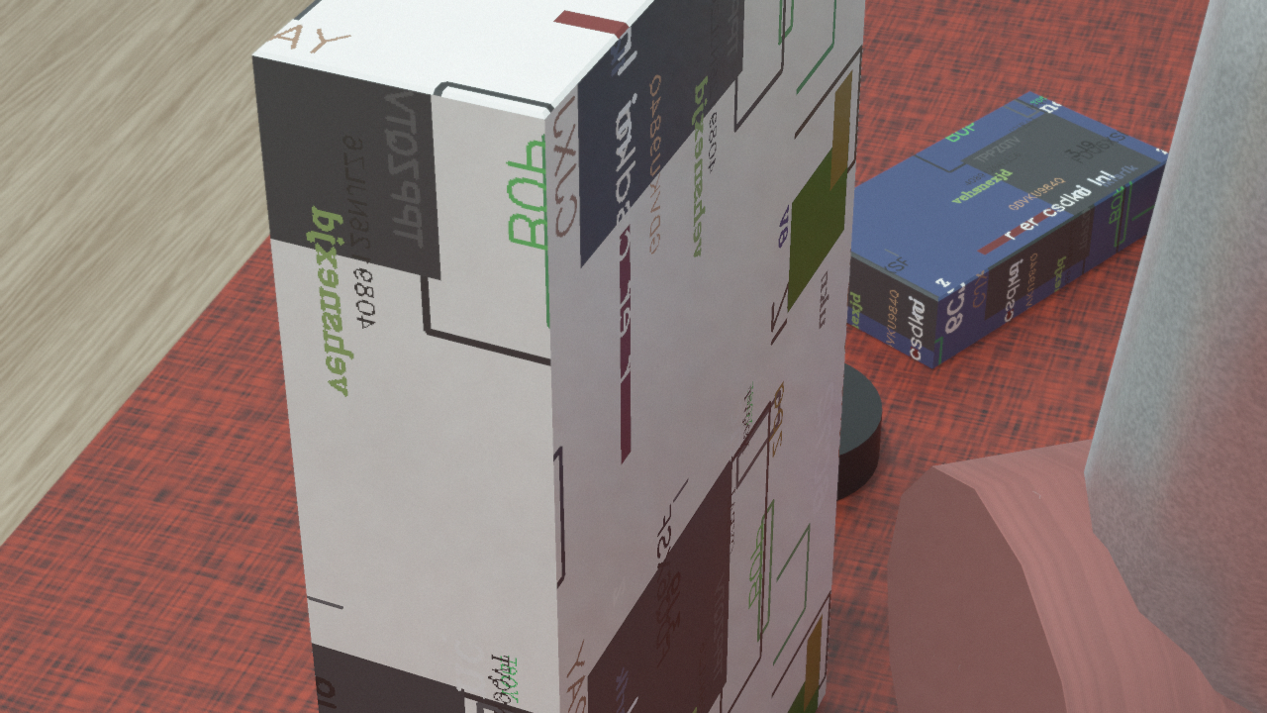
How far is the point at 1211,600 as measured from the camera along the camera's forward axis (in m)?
0.422

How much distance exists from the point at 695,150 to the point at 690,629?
0.134 metres

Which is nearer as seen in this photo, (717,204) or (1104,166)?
(717,204)

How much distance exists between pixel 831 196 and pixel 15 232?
6.649ft

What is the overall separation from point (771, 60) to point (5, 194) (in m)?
2.153

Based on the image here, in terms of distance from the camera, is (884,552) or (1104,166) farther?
(1104,166)

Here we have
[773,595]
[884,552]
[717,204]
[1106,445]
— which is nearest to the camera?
[1106,445]

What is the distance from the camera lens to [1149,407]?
41.5 centimetres

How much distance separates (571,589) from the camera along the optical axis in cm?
51.4

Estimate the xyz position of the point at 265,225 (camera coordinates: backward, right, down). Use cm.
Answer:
(-254.7, -37.3, -13.3)

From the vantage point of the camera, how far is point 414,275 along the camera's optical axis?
0.475 m

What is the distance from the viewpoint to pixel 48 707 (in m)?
0.746

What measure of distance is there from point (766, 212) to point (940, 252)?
12.64 inches

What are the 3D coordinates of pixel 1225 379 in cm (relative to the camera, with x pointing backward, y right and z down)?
(-39.2, 9.3, 0.4)

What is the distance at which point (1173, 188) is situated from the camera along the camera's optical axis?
1.308 feet

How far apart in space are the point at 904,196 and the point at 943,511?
0.457 meters

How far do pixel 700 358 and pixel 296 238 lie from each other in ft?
0.370

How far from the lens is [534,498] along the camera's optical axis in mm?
495

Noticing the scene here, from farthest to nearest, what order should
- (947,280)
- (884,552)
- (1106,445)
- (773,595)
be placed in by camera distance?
1. (947,280)
2. (884,552)
3. (773,595)
4. (1106,445)

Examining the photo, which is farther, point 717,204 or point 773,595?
point 773,595

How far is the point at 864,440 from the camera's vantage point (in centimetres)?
82.0

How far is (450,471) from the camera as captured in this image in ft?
1.640

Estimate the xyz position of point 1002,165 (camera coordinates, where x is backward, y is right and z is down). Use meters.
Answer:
(-0.939, 0.138, -0.071)
